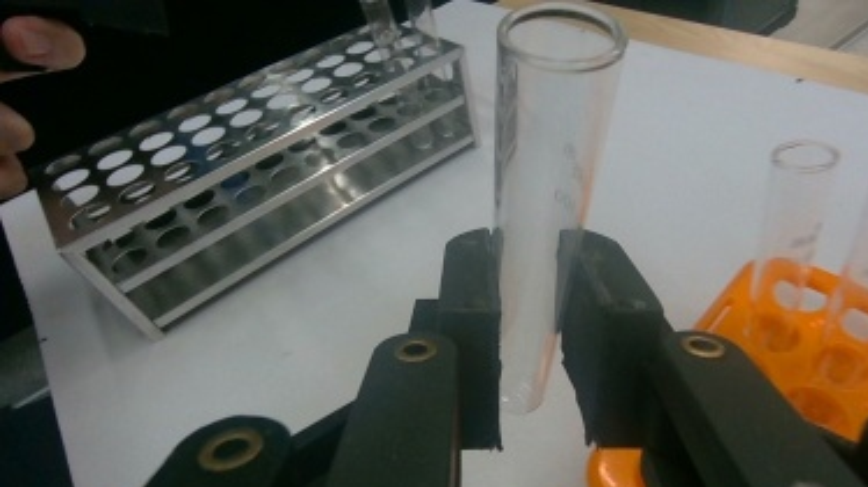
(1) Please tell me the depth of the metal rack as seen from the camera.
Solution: Roughly 24.2cm.
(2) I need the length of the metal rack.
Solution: Roughly 24.2cm.
